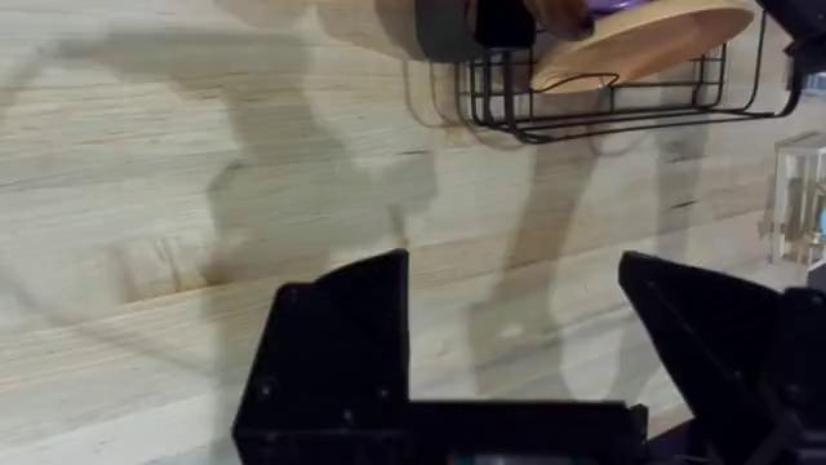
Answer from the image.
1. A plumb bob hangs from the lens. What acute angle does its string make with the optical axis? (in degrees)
29
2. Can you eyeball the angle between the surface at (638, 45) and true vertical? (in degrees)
19
